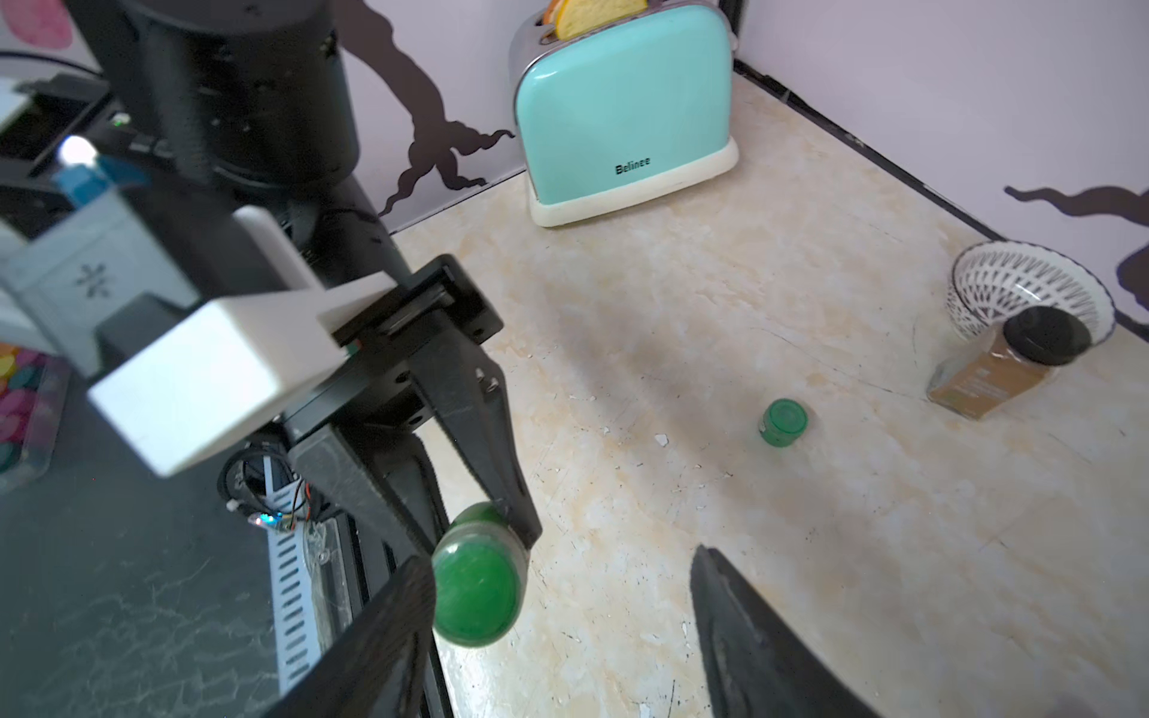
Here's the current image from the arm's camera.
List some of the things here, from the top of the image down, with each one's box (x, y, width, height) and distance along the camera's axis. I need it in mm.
- turquoise toaster: [510, 0, 228, 227]; 453 mm
- green bottle cap: [758, 398, 50, 50]; 359 mm

